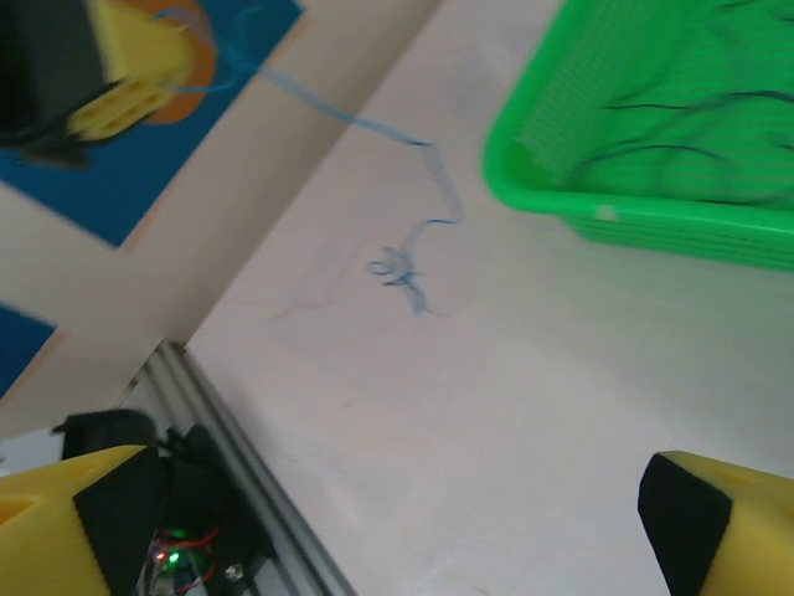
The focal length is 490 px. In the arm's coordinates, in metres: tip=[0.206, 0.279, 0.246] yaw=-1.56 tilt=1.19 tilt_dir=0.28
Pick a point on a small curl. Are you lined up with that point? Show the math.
Small curl: at (398, 268)
Where the gripper would land if it went straight down: (649, 592)
Error right in the picture ≈ -0.155 m
Error up in the picture ≈ 0.288 m
Picture right, in the arm's axes = (cos(yaw), sin(yaw)) = (cos(-1.56), sin(-1.56)) = (0.011, -1.000)
Picture up, in the arm's axes = (-sin(yaw), cos(yaw)) = (1.000, 0.011)
Move = error right · picture right + error up · picture up = -0.155 · (0.011, -1.000) + 0.288 · (1.000, 0.011) = (0.286, 0.158) m
Goal = tip + move = (0.206, 0.279) + (0.286, 0.158) = (0.492, 0.437) m
Length of the move = √(0.286² + 0.158²) = 0.327 m
Lined up (within 0.02 m)? 0.327 ≥ 0.02, so no
